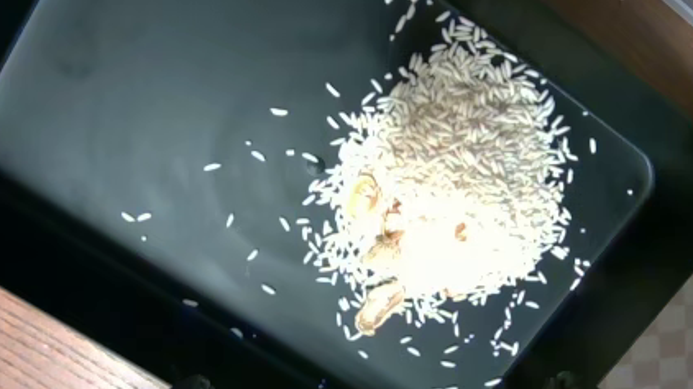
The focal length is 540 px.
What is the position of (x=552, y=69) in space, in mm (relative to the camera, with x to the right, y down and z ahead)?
(81, -49, 206)

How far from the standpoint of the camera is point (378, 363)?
0.236 meters

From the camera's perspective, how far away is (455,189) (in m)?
0.213

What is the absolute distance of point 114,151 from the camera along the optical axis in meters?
0.223

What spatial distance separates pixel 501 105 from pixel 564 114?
27 mm

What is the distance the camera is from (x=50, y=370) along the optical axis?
24.4 centimetres

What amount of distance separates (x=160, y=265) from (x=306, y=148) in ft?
0.265

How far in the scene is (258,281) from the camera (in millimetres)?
231

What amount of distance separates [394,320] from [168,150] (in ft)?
0.392

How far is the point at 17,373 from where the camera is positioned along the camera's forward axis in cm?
24.5

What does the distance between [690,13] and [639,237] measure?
91 millimetres

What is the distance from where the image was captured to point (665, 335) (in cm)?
23.1

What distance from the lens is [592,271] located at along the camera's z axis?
8.86 inches

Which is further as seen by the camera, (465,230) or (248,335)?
(248,335)

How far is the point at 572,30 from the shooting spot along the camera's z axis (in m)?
0.175

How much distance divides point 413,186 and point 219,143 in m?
0.080

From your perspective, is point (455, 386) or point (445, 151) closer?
point (445, 151)

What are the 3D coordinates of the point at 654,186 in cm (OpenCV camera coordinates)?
(13.0, -0.4, 21.7)

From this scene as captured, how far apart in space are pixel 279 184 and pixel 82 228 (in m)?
0.086

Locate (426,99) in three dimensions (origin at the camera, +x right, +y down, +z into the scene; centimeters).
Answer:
(3.2, -3.8, 21.2)

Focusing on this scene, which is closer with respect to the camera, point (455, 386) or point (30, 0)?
point (30, 0)
